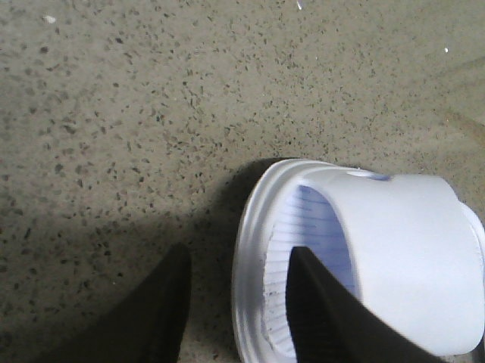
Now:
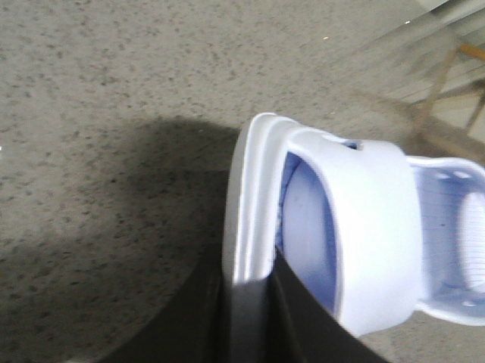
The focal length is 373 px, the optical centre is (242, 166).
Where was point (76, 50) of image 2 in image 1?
[273, 38]
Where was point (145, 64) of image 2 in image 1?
[314, 55]
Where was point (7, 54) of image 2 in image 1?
[236, 36]
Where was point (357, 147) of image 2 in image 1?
moved
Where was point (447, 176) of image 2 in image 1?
out of view
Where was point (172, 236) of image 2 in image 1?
hidden
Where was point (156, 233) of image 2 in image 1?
hidden
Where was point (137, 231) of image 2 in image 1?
hidden
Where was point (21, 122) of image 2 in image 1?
[241, 88]
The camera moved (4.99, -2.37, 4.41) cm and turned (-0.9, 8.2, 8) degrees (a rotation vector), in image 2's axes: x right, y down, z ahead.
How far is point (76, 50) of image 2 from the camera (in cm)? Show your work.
Match in image 1: (273, 38)
Lens distortion: small
Without the rotation = (273, 38) rotated by (0.9, -8.2, -8) degrees = (201, 32)
Shift in x = 201 − 76 = 125 px
Pixels from centre = 201 − 242 = -41 px
Depth = (focal length × move right − pixels from centre × move ahead) ÷ shift = (373 × 4.99 − (-41) × 4.41) ÷ 125 = (1861.27 − (-180.81)) ÷ 125 = 2042.08 ÷ 125 = 16.3 cm
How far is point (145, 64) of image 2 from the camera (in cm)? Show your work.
Match in image 1: (314, 55)
Lens distortion: small
Without the rotation = (314, 55) rotated by (0.9, -8.2, -8) degrees = (244, 45)
Shift in x = 244 − 145 = 99 px
Pixels from centre = 244 − 242 = 2 px
Depth = (focal length × move right − pixels from centre × move ahead) ÷ shift = (373 × 4.99 − 2 × 4.41) ÷ 99 = (1861.27 − 8.82) ÷ 99 = 1852.45 ÷ 99 = 18.7 cm
